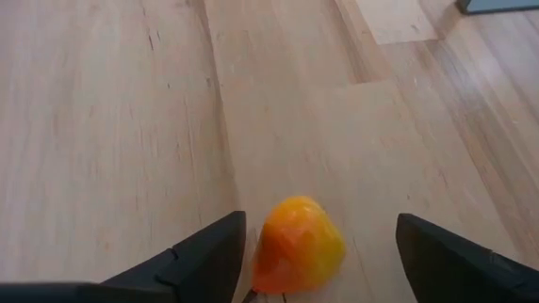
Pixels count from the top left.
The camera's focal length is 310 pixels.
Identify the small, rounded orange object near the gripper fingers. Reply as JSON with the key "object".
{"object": "small orange-red fruit or vegetable"}

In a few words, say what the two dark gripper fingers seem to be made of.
Black plastic or rubber

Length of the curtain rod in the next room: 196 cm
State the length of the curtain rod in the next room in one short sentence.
The curtain rod in the next room is 196 cm long.

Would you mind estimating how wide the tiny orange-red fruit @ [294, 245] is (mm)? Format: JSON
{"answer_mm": 32}

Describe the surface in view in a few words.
A light brown wooden surface

